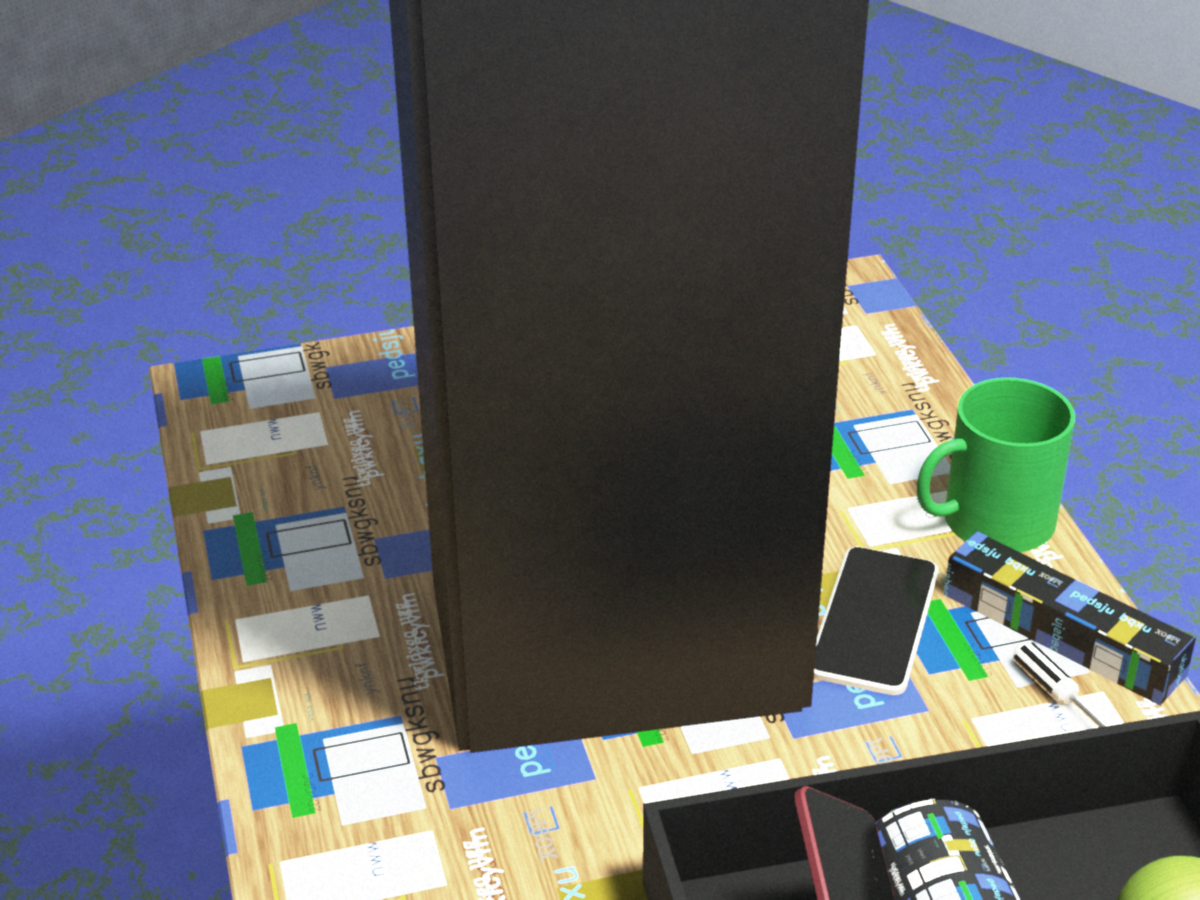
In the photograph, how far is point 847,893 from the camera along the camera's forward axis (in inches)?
45.56

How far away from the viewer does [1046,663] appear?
4.689 ft

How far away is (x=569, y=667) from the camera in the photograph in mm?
1355

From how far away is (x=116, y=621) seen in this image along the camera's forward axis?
112.02 inches

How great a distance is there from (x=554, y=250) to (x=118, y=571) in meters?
1.93

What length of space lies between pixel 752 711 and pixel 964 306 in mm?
2183

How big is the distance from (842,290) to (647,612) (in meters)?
0.27

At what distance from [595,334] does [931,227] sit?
2.60 m

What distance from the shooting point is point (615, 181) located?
1132mm

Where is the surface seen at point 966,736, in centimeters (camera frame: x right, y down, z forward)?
(25.8, 20.2, 139.9)

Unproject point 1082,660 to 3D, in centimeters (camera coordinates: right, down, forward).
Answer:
(35.2, 15.4, 145.1)

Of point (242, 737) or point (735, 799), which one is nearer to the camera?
point (735, 799)

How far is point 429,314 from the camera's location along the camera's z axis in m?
1.17

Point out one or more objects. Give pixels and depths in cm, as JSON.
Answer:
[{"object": "box", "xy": [1069, 617], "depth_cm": 143.9}, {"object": "screwdriver", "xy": [1050, 677], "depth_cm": 142.0}]

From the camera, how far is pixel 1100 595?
1.46 m

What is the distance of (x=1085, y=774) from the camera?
1.31 m

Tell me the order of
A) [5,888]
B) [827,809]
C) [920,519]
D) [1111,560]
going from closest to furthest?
[827,809]
[920,519]
[5,888]
[1111,560]

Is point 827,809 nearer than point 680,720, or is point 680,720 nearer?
point 827,809
